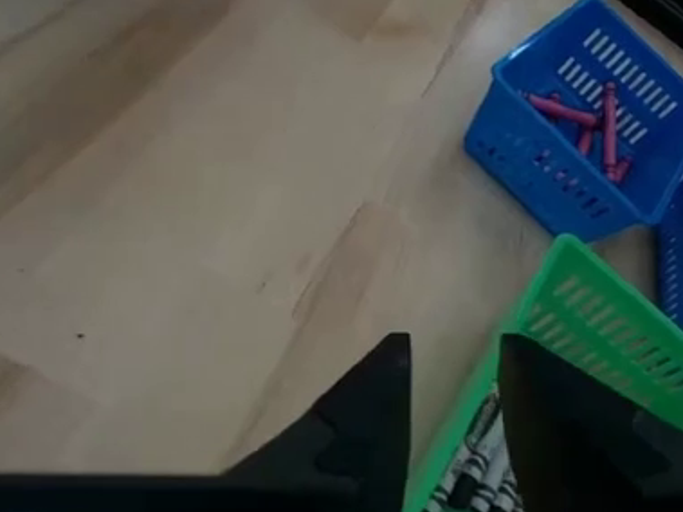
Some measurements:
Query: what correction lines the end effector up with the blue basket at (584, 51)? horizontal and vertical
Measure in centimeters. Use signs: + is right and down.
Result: 11.0, -5.5
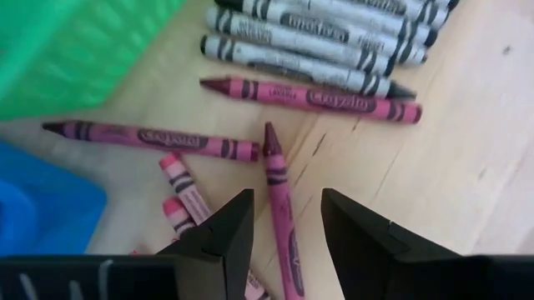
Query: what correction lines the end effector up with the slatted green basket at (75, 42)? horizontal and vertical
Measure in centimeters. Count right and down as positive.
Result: -6.1, -5.8
